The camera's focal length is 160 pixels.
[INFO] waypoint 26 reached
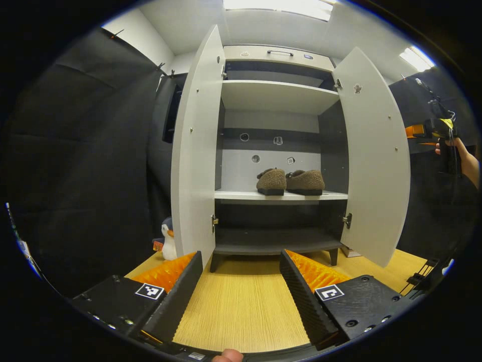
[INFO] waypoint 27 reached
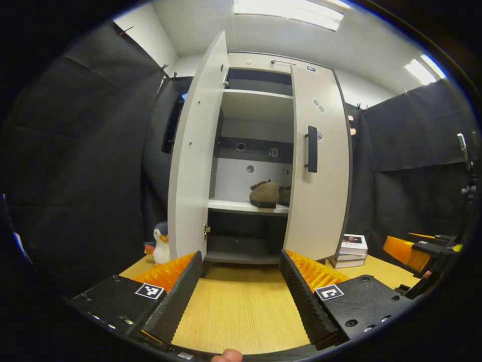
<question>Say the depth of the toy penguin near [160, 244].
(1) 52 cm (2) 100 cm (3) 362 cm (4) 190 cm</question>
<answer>(1)</answer>
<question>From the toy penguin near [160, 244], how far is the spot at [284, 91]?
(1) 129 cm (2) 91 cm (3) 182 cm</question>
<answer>(2)</answer>
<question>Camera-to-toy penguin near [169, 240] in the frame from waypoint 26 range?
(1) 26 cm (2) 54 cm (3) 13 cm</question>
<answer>(2)</answer>
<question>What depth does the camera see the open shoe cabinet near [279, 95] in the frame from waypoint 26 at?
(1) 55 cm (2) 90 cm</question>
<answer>(1)</answer>
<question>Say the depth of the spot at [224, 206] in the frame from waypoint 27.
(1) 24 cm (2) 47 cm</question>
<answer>(2)</answer>
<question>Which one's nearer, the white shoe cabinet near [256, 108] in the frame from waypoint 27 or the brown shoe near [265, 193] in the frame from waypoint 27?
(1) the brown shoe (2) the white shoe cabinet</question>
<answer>(1)</answer>
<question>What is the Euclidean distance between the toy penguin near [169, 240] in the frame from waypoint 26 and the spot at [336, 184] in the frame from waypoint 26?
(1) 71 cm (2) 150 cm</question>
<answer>(1)</answer>
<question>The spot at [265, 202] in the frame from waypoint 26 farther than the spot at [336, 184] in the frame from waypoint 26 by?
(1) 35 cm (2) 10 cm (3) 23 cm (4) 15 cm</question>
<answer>(4)</answer>
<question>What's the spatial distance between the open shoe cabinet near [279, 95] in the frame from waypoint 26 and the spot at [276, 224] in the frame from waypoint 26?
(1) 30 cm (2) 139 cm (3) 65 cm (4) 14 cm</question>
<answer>(3)</answer>
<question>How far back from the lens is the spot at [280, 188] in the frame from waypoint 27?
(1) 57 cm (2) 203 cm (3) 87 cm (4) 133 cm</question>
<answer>(1)</answer>
